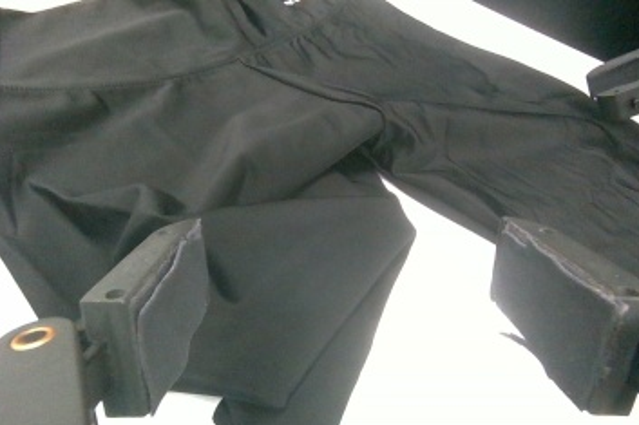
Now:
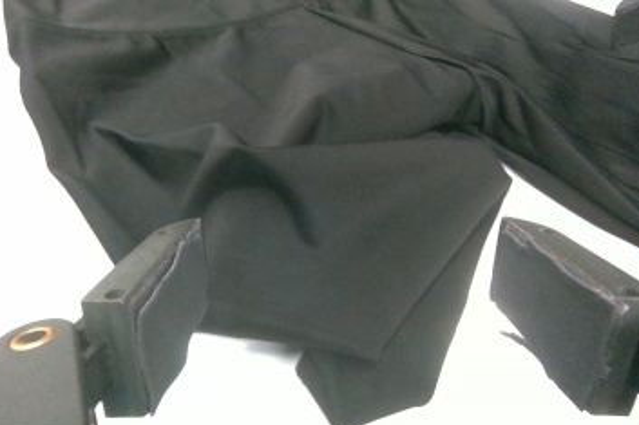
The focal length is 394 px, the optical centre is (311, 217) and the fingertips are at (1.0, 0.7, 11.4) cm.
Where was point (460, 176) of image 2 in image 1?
[366, 231]
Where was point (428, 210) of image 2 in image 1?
[337, 260]
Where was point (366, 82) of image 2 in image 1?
[292, 134]
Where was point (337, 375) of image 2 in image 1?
[247, 421]
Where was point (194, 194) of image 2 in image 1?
[120, 255]
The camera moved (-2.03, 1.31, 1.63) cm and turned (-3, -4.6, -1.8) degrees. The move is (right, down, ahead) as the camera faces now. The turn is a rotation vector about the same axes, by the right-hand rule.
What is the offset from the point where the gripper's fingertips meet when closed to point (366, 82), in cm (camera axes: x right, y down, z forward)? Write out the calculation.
In image 1: (292, 134)
Lens distortion: small
Corrected for the turn = (292, 134) rotated by (3, 4.6, 1.8) degrees = (327, 112)
Parallax in x = 327 − 366 = -39 px
Pixels from centre = 327 − 311 = 16 px
Depth = (focal length × move right − pixels from centre × move ahead) ÷ parallax = (394 × (-2.03) − 16 × 1.63) ÷ (-39) = (-799.82 − 26.08) ÷ (-39) = -825.9 ÷ (-39) = 21.2 cm
Right of the camera = (x − centre x) × depth ÷ focal length = (366 − 311) × 21.2 ÷ 394 = 3.0 cm
Down from the camera = (y − centre y) × depth ÷ focal length = (82 − 217) × 21.2 ÷ 394 = -7.3 cm
From the fingertips = (right, down, depth) − fingertips = (3.0, -7.3, 21.2) − (1.0, 0.7, 11.4) = (2.0, -8.0, 9.8) cm
Would the fingertips close on that exact spot? no
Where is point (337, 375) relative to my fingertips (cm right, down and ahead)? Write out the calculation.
In image 1: (247, 421)
Lens distortion: small
Corrected for the turn = (247, 421) rotated by (3, 4.6, 1.8) degrees = (274, 392)
Parallax in x = 274 − 337 = -63 px
Pixels from centre = 274 − 311 = -37 px
Depth = (focal length × move right − pixels from centre × move ahead) ÷ parallax = (394 × (-2.03) − (-37) × 1.63) ÷ (-63) = (-799.82 − (-60.31)) ÷ (-63) = -739.51 ÷ (-63) = 11.7 cm
Right of the camera = (x − centre x) × depth ÷ focal length = (337 − 311) × 11.7 ÷ 394 = 0.8 cm
Down from the camera = (y − centre y) × depth ÷ focal length = (375 − 217) × 11.7 ÷ 394 = 4.7 cm
From the fingertips = (right, down, depth) − fingertips = (0.8, 4.7, 11.7) − (1.0, 0.7, 11.4) = (-0.2, 4.0, 0.3) cm
Would the fingertips close on that exact spot? no
